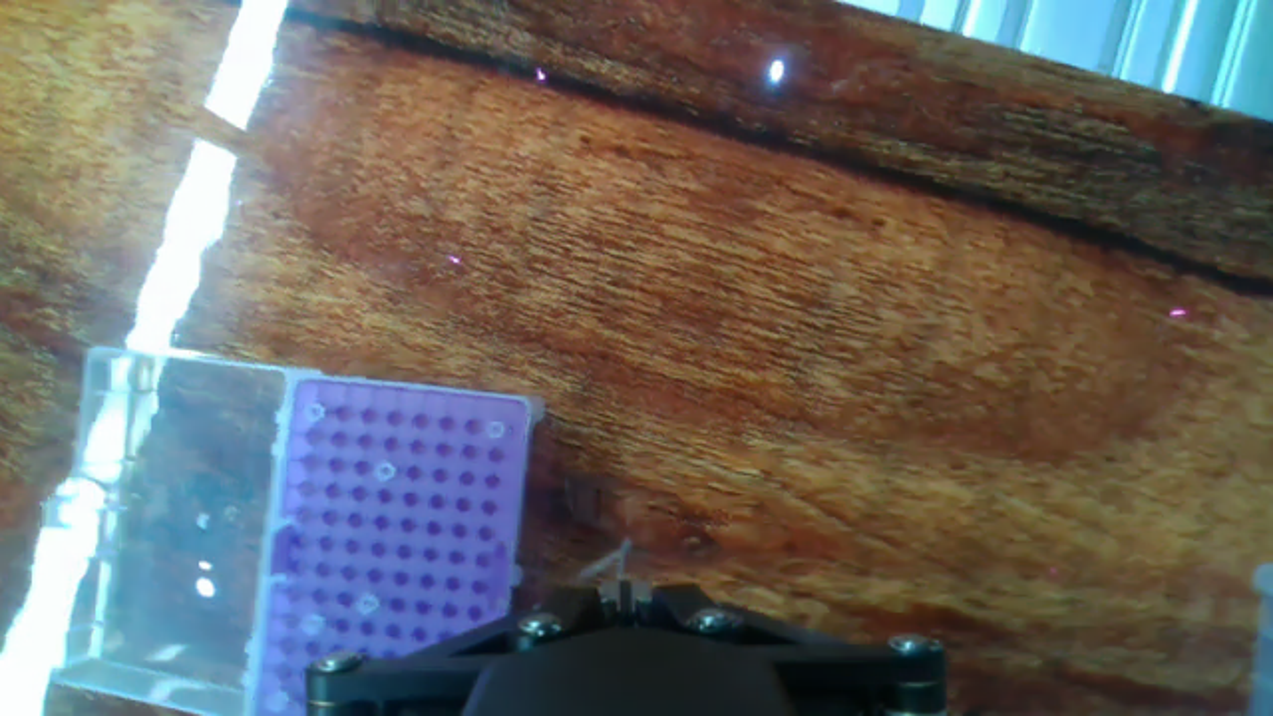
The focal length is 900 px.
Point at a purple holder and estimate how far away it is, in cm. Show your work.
Location: (400, 500)
Edges: (272, 542), (516, 569)
Size in the image = sqrt((516 - 272)^2 + (569 - 542)^2) = 245 px
Physical size: about 8.3 cm
Depth = focal length * physical size / size in the image = 900 * 8.3 / 245 = 30.5 cm
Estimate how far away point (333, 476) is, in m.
0.306
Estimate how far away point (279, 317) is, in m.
0.355
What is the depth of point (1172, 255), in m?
0.343
